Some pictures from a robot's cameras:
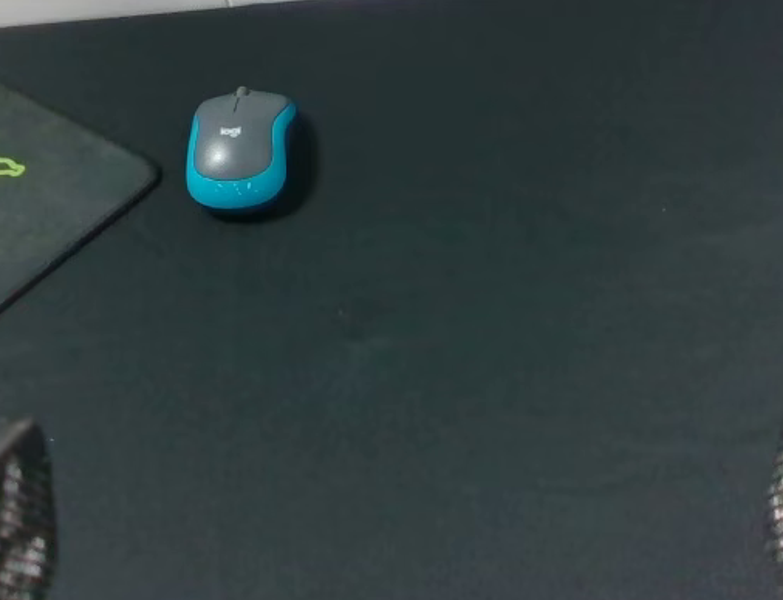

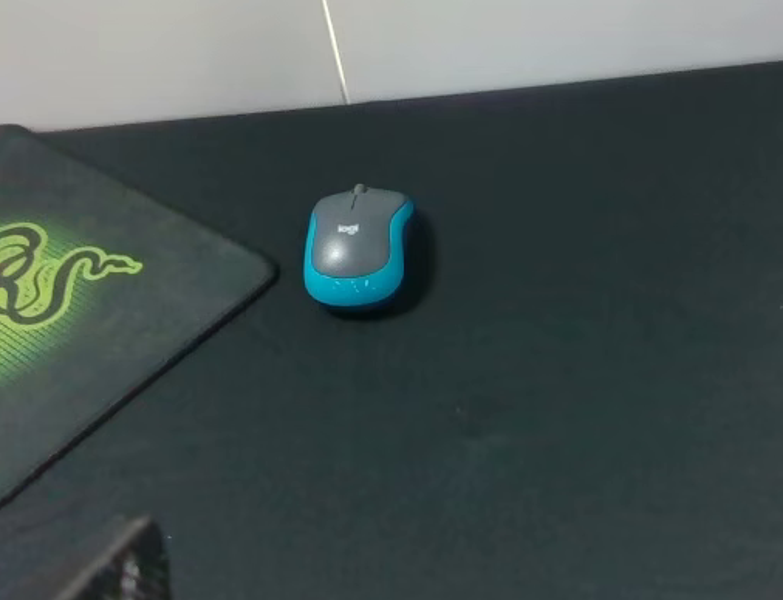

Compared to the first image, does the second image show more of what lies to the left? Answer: Yes
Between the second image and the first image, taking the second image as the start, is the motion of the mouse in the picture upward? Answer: Yes
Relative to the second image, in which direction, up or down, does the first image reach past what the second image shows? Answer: Down
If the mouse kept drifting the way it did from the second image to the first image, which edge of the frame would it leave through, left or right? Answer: Left
